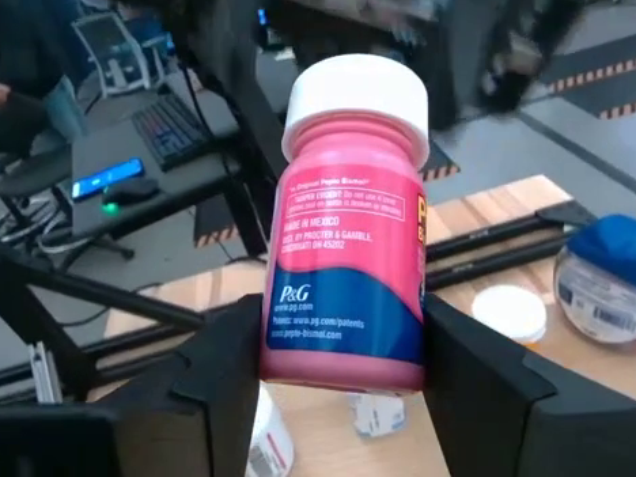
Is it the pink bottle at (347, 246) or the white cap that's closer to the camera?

the pink bottle

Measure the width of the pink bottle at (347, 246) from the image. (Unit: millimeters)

roughly 34 mm

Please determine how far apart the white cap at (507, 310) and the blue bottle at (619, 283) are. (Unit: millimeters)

roughly 71 mm

